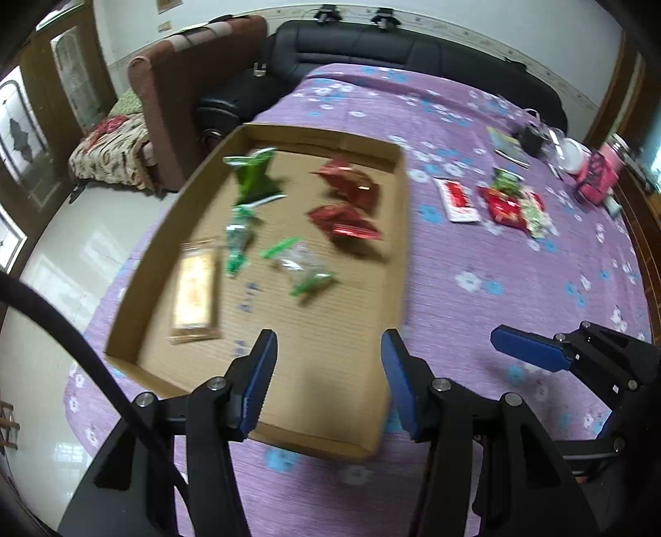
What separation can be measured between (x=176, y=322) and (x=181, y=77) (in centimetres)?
125.7

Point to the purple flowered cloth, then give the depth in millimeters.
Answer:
(475, 330), 196 millimeters

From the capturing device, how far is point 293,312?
19.4cm

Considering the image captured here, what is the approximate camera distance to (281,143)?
288 mm

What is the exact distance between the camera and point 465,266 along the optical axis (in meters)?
0.229

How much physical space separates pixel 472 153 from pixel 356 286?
324 millimetres

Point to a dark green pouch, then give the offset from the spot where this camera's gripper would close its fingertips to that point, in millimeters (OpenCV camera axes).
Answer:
(254, 177), offset (-71, -126, 96)

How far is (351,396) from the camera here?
0.167 meters

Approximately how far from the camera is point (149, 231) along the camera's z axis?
0.770 feet

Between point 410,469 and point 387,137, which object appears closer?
point 410,469

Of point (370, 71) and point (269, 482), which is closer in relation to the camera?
point (269, 482)

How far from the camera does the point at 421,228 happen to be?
0.821ft

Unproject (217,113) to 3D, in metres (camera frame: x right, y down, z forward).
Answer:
(-0.531, -0.762, 0.968)

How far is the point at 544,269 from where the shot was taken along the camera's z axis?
230 mm

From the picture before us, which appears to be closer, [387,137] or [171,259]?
[171,259]

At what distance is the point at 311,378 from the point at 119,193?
2.110 m

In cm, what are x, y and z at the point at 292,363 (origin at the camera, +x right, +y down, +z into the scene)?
(-2.6, 6.6, 17.6)

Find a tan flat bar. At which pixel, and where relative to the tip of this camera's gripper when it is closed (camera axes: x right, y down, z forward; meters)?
(196, 295), offset (-0.105, -0.016, 0.053)

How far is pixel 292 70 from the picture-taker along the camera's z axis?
110.5 centimetres

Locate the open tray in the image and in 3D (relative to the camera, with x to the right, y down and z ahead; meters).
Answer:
[396, 231], at (0.062, -0.037, 0.222)

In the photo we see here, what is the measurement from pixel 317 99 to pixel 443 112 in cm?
26.1
